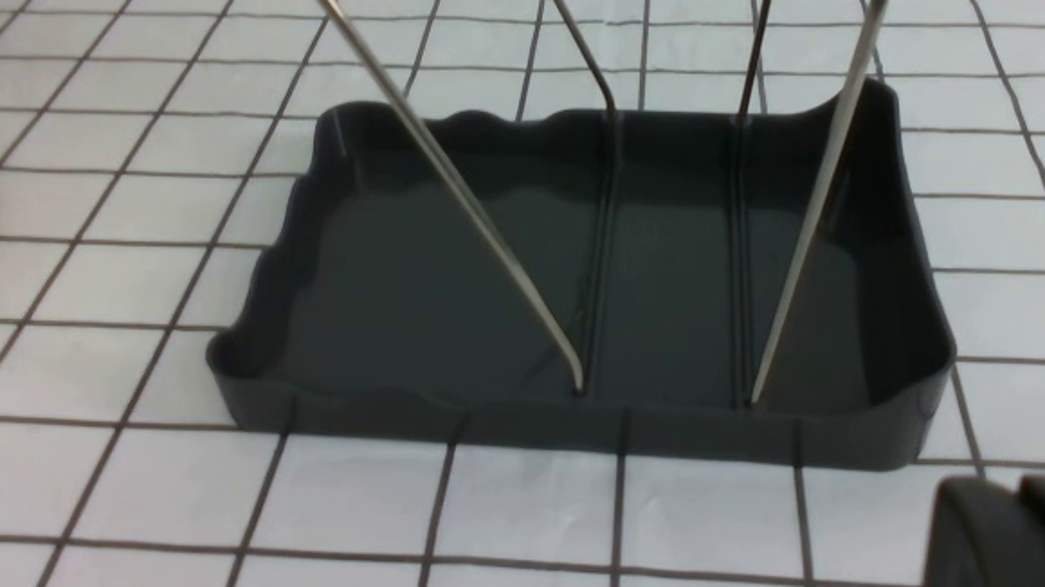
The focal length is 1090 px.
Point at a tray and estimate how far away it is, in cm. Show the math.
Location: (453, 276)
Edge pixels: (278, 236), (933, 279)
Size in the image = √((933 - 278)² + (279 - 236)²) = 656 px
True size ≈ 22.0 cm
Depth = focal length · true size / size in the image = 1090 · 22.0 / 656 = 36.6 cm
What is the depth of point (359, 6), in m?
0.51
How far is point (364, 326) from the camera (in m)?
0.36
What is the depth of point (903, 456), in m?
0.31
